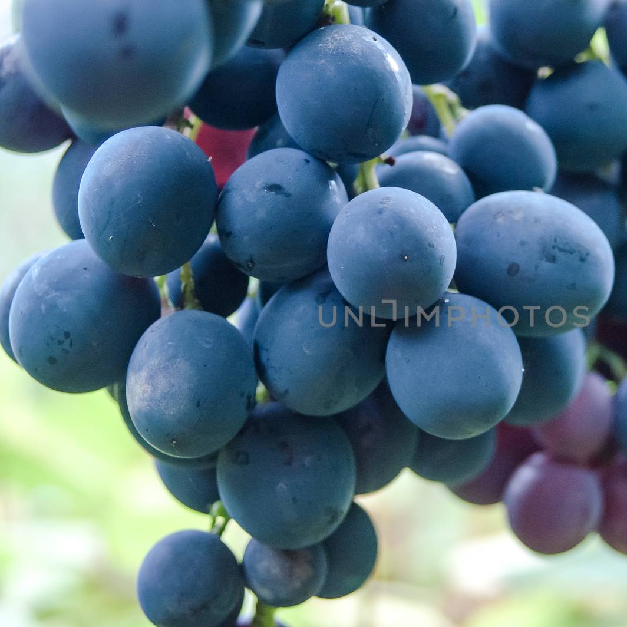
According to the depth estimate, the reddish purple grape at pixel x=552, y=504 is 178 mm from the camera.
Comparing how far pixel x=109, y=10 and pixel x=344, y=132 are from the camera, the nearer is pixel x=109, y=10.
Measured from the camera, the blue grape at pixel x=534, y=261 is 139 mm away.
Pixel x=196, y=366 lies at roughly 135 mm from the camera.
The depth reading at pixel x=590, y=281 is 140 mm.
